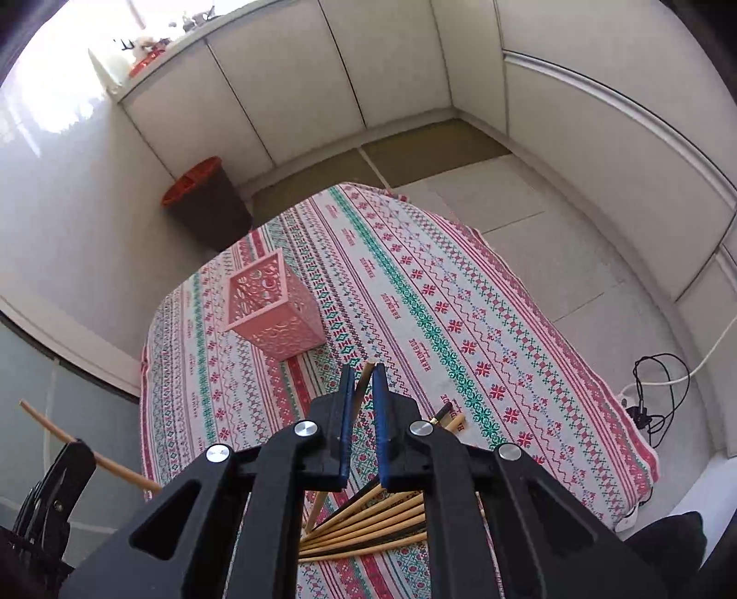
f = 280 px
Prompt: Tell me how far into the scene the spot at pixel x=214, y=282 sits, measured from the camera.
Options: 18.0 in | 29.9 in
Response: 18.0 in

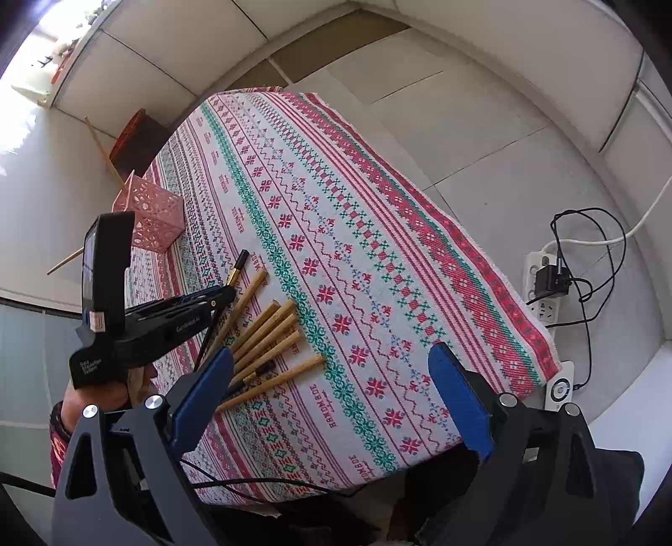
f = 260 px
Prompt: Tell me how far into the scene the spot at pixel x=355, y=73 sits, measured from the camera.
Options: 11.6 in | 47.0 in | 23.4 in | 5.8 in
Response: 23.4 in

